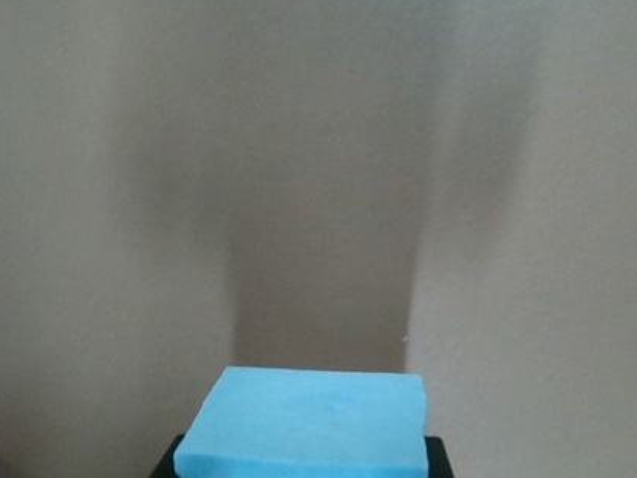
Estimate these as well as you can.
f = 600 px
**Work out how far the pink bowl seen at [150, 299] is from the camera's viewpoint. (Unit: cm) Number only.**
pink bowl not visible

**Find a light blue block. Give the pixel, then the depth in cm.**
[302, 464], 13.0 centimeters

